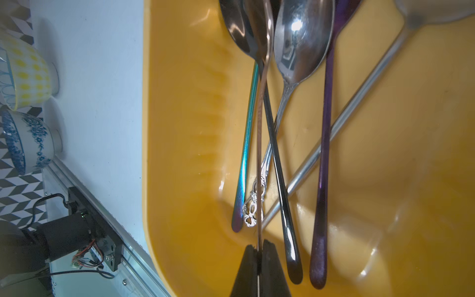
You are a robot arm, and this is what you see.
Which way do we move the storage box located at (193,128) to line it up with the gripper, right or left in the photo? Right
Based on this camera view, which vertical direction (up or down) moves the gripper away from the storage box located at (193,128)? Down
Is the gripper's fingertip position short of the storage box located at (193,128) after moving 2cm forward? Yes
